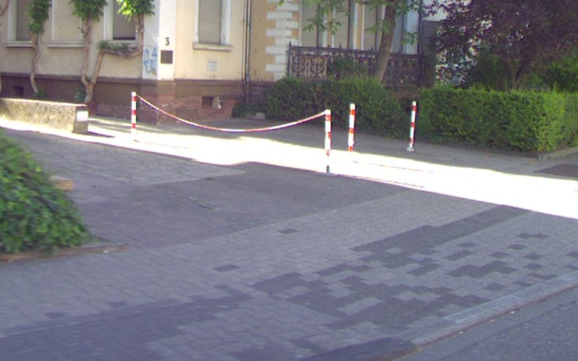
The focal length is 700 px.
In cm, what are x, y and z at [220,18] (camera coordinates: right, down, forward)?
(-172, -395, 1766)

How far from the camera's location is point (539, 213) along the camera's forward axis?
8.78 metres

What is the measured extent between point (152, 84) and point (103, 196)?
844 centimetres

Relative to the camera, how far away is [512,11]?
13092mm

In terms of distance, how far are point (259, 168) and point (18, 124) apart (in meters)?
6.48

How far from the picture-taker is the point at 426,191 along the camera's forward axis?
9699mm

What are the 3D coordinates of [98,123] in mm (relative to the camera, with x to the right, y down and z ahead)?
(-4240, -1204, 15318)

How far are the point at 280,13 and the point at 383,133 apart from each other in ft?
14.1

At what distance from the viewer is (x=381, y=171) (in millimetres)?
10801

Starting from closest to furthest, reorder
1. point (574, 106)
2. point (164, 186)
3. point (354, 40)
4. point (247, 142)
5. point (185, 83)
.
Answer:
point (164, 186), point (247, 142), point (574, 106), point (185, 83), point (354, 40)

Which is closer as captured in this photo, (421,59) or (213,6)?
(213,6)

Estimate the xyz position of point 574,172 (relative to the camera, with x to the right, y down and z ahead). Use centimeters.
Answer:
(449, -18, 1224)

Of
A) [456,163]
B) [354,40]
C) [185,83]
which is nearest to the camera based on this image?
[456,163]

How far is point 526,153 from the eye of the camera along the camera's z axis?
46.2 feet

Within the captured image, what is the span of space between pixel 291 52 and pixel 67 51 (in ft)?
19.5

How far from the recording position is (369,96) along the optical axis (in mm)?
15868

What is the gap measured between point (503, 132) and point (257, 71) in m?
6.56

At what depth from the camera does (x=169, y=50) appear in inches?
624

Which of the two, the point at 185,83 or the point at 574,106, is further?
the point at 185,83

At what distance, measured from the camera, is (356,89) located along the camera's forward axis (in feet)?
52.6

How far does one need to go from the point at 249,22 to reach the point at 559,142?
781 centimetres

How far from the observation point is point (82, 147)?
11626 millimetres

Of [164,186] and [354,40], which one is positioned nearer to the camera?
[164,186]
